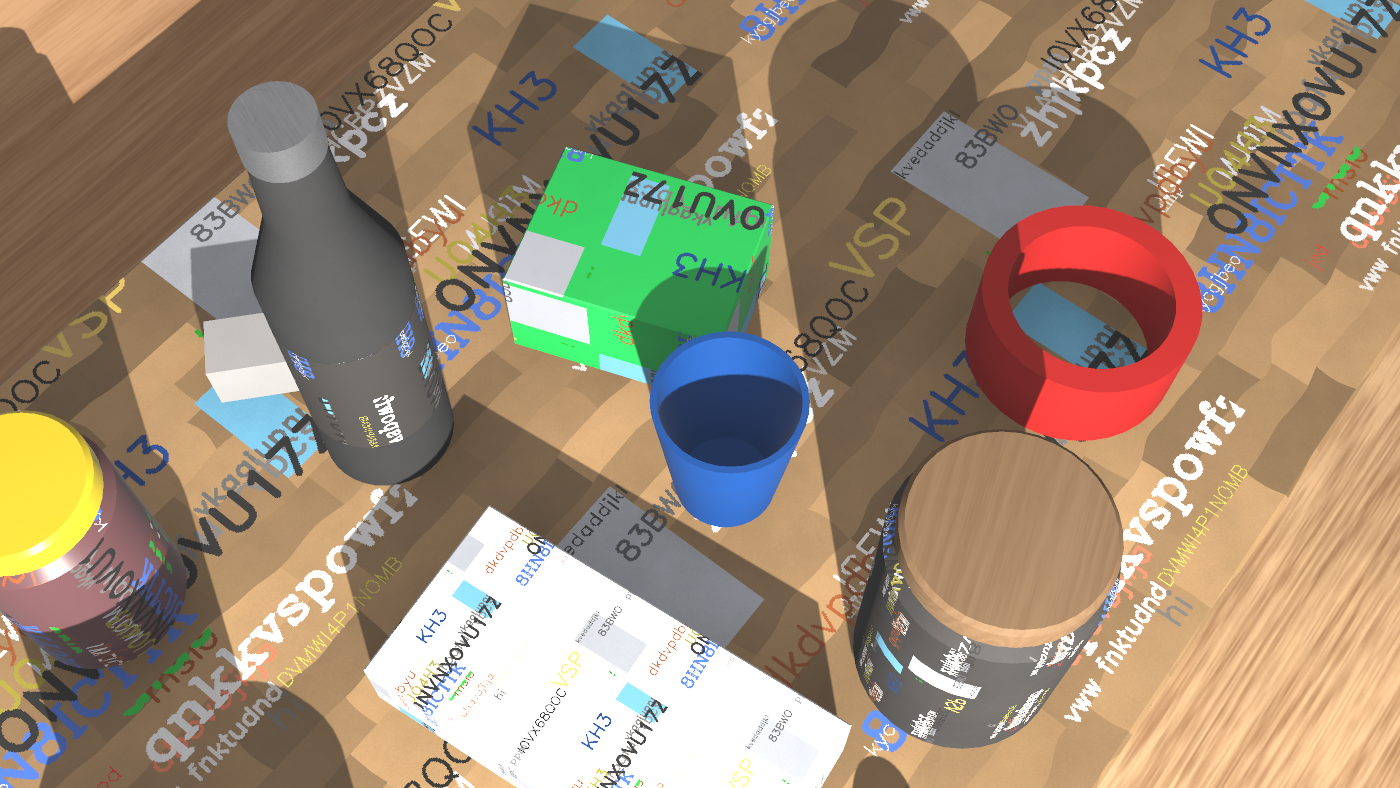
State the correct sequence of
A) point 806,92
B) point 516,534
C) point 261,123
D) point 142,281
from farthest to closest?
point 806,92 → point 142,281 → point 516,534 → point 261,123

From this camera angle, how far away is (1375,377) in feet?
4.949

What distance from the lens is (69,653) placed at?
64.1 centimetres

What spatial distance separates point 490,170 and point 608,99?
0.246ft

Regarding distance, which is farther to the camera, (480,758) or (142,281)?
(142,281)

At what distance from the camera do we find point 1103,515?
0.551 meters

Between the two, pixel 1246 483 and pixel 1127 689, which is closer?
pixel 1127 689

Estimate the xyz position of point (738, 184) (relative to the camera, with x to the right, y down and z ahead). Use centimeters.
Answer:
(2.0, -10.7, 78.7)

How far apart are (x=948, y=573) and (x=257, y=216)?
1.368ft

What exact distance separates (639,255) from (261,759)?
10.67 inches

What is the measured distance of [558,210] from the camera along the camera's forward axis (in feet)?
2.321

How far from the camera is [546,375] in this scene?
734 millimetres

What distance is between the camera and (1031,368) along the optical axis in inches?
26.90

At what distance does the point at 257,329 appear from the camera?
2.336 feet

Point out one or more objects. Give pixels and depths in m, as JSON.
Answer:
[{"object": "block", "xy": [245, 359], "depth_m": 0.705}, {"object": "cup", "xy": [728, 423], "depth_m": 0.706}]

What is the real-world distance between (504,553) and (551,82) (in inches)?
11.26

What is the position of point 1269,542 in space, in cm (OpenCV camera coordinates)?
(52.6, 13.7, 142.6)

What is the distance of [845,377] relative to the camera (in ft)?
2.412
